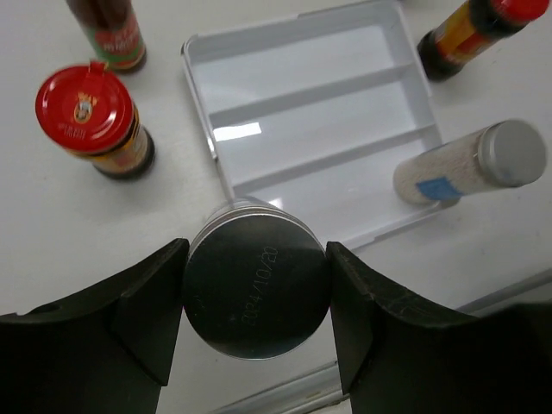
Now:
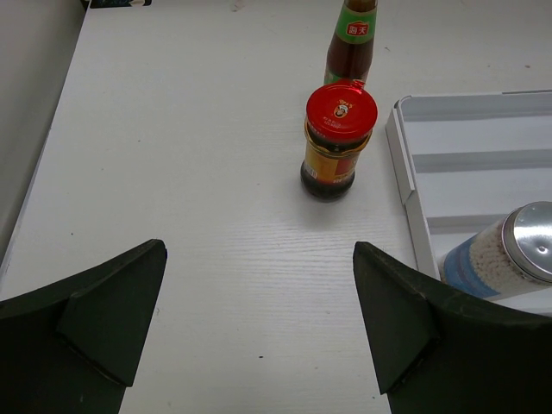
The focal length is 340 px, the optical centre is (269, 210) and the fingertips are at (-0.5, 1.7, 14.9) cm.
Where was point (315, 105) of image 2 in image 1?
[47, 109]
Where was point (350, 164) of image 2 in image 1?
[131, 155]
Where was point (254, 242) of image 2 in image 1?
[60, 250]
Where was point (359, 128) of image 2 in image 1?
[113, 130]
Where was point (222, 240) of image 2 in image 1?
[20, 258]
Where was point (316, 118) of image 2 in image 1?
[54, 130]
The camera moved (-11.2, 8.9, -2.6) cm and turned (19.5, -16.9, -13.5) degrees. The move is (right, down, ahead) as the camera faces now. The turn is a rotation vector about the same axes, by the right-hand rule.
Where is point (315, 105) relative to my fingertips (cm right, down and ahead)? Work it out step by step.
Same point in image 1: (47, 109)
Lens distortion: small
Without the rotation = (47, 109) rotated by (-19.5, 16.9, 13.5) degrees = (189, 202)
Disparity in x = 189 − 315 = -126 px
Pixels from centre = 189 − 269 = -80 px
Depth = (focal length × move right − pixels from centre × move ahead) / disparity = (340 × (-11.2) − (-80) × (-2.6)) / (-126) = (-3808 − 208) / (-126) = -4016 / (-126) = 31.9 cm
Right of the camera = (x − centre x) × depth / focal length = (315 − 269) × 31.9 / 340 = 4.3 cm
Down from the camera = (y − centre y) × depth / focal length = (105 − 210) × 31.9 / 340 = -9.9 cm
From the fingertips = (right, down, depth) − fingertips = (4.3, -9.9, 31.9) − (-0.5, 1.7, 14.9) = (4.8, -11.6, 17.0) cm
If I closed now, would that point be between the fingertips? no
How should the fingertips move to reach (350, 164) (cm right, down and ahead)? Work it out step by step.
Same point in image 1: (131, 155)
Lens distortion: small
Without the rotation = (131, 155) rotated by (-19.5, 16.9, 13.5) degrees = (241, 254)
Disparity in x = 241 − 350 = -109 px
Pixels from centre = 241 − 269 = -28 px
Depth = (focal length × move right − pixels from centre × move ahead) / disparity = (340 × (-11.2) − (-28) × (-2.6)) / (-109) = (-3808 − 72.8) / (-109) = -3880.8 / (-109) = 35.6 cm
Right of the camera = (x − centre x) × depth / focal length = (350 − 269) × 35.6 / 340 = 8.5 cm
Down from the camera = (y − centre y) × depth / focal length = (164 − 210) × 35.6 / 340 = -4.8 cm
From the fingertips = (right, down, depth) − fingertips = (8.5, -4.8, 35.6) − (-0.5, 1.7, 14.9) = (9.0, -6.5, 20.7) cm
If I closed now, would that point be between the fingertips? no
